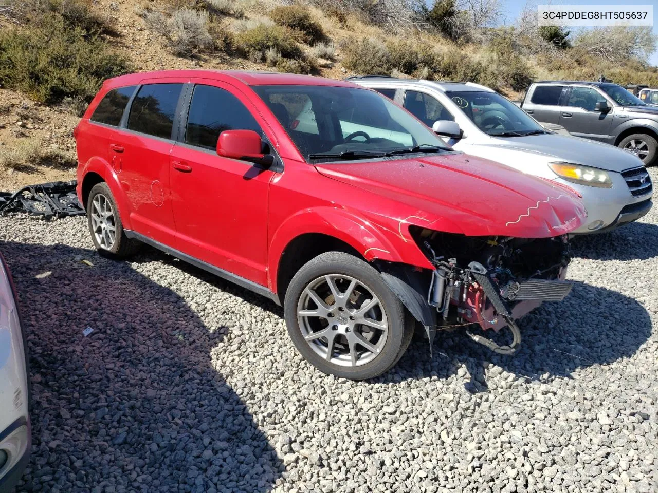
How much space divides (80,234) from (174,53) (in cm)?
1170

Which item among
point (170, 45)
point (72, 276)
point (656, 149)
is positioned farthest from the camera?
point (170, 45)

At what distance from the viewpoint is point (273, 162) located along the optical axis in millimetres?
3535

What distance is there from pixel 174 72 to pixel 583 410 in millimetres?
4138

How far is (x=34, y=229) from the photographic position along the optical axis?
20.4 ft

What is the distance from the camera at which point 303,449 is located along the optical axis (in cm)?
283

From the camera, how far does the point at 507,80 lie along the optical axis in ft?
84.0

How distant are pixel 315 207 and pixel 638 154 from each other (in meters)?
11.1

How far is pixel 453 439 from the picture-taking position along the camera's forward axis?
9.55 feet

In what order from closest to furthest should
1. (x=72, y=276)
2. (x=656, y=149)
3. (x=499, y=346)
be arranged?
(x=499, y=346) < (x=72, y=276) < (x=656, y=149)

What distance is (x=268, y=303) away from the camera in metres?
4.45

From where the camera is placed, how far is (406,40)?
24.7m

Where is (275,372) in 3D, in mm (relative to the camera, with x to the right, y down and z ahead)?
(-365, 861, 3484)

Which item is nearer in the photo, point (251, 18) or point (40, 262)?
point (40, 262)

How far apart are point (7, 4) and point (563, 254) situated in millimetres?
16178

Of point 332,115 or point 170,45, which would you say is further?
point 170,45

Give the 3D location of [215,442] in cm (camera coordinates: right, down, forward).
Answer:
(-63, 109, 283)

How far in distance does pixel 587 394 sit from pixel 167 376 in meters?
2.78

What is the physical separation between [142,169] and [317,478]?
311 cm

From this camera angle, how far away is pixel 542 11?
38438 millimetres

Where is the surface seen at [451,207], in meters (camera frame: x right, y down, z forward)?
(0.71, -0.23, 2.96)

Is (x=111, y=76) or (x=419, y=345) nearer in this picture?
(x=419, y=345)

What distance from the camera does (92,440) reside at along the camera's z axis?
279 centimetres
